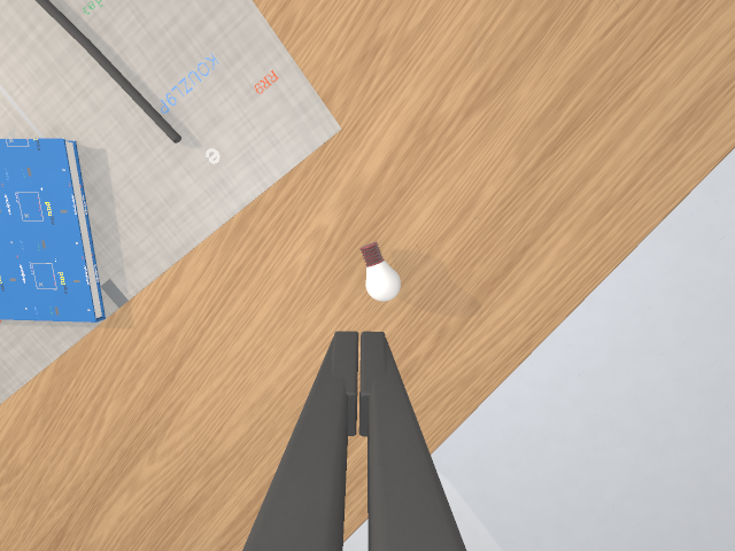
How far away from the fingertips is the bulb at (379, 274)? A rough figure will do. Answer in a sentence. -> The bulb at (379, 274) sits 12 centimetres from the gripper's fingertips.
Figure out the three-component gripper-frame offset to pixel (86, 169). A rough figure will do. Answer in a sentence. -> For the tool tip to get to pixel (86, 169), move it 20 centimetres to the left, 2 centimetres up and 18 centimetres forward.
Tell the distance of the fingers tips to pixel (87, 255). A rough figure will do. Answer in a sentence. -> The distance from the fingertips to pixel (87, 255) is 26 centimetres.
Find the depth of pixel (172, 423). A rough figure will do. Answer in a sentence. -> Pixel (172, 423) has a depth from the camera of 29 centimetres.
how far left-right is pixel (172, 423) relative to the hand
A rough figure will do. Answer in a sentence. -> Laterally, pixel (172, 423) lies away from the gripper tips by 17 centimetres to the left.
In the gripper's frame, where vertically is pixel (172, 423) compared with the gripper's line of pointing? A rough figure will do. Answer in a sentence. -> In the gripper frame, the vertical correction needed to align with pixel (172, 423) is 18 centimetres down.
